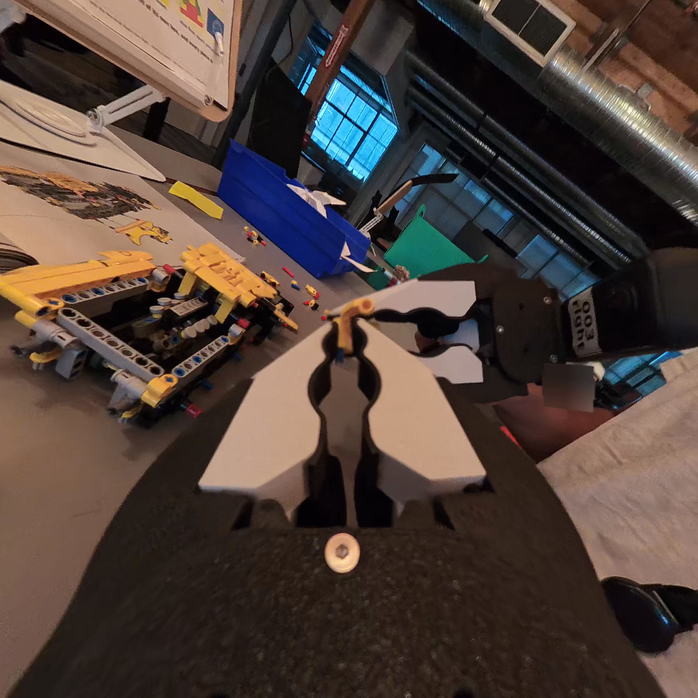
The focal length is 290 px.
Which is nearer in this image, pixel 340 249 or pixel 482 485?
pixel 482 485

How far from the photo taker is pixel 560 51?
101.73 inches

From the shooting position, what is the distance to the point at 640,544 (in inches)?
7.69

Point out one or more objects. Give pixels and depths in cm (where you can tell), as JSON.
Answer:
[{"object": "blue bin", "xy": [279, 219], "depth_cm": 55.4}, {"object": "open instruction booklet", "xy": [75, 211], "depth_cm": 26.4}, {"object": "small yellow connector", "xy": [345, 325]}, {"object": "grey table", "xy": [56, 472], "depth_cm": 13.1}]

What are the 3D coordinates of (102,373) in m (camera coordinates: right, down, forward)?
(-0.149, 0.015, 0.178)

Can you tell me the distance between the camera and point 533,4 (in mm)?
2468

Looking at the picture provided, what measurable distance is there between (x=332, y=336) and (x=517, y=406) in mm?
307

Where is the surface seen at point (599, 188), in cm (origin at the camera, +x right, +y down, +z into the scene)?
(347.0, -222.5, 406.0)

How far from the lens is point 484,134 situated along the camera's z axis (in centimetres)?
468.5

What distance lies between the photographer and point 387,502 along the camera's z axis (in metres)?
0.221

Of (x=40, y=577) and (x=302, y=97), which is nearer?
(x=40, y=577)

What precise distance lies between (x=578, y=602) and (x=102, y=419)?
0.204 m

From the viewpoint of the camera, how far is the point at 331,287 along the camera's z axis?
596 mm

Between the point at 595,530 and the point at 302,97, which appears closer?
the point at 595,530

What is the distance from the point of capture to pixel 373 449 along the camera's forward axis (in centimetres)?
7.2

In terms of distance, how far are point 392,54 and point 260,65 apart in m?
5.562

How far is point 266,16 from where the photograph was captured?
3.967 meters

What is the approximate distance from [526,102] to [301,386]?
5.504 metres
